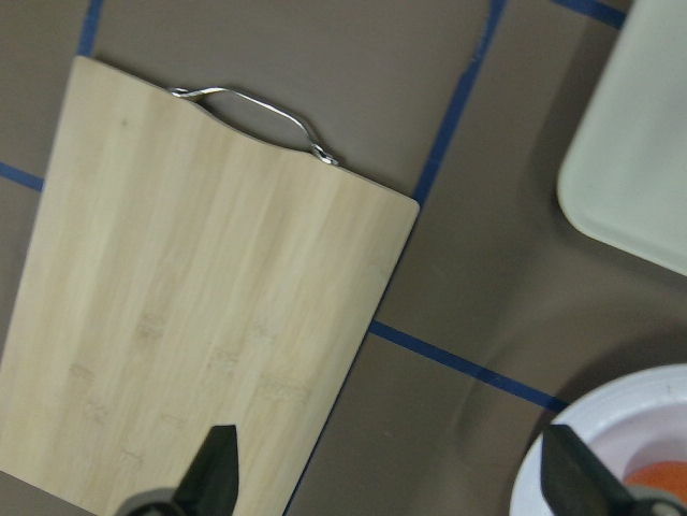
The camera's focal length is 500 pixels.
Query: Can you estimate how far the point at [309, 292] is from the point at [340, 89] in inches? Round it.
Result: Roughly 6 in
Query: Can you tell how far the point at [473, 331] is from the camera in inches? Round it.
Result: Roughly 14 in
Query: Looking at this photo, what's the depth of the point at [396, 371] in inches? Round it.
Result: Roughly 15 in
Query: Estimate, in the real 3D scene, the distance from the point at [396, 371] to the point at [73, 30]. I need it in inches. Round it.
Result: Roughly 13 in
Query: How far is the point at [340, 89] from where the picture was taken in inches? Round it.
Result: Roughly 13 in
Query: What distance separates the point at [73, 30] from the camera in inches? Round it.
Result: Roughly 13 in
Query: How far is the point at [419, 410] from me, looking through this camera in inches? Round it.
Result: Roughly 15 in
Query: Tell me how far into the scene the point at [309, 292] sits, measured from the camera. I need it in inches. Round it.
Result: Roughly 14 in
